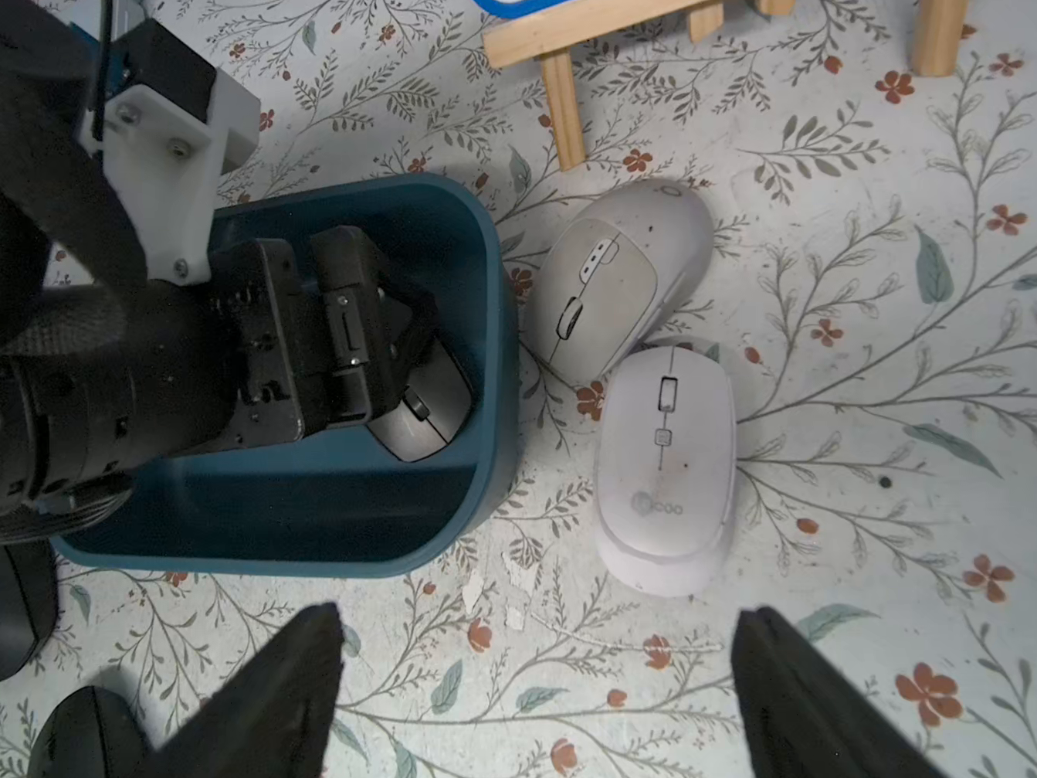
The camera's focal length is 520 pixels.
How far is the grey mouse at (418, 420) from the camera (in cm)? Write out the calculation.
Physical size: about 5.1 cm
Opposite edges: (393, 453), (459, 369)
Size in pixels = sqrt((459 - 393)^2 + (453 - 369)^2) = 107 px
Depth = focal length * physical size / size in pixels = 520 * 5.1 / 107 = 24.8 cm
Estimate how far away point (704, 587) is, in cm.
21.2
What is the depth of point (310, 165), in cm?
35.6
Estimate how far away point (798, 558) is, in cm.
21.7
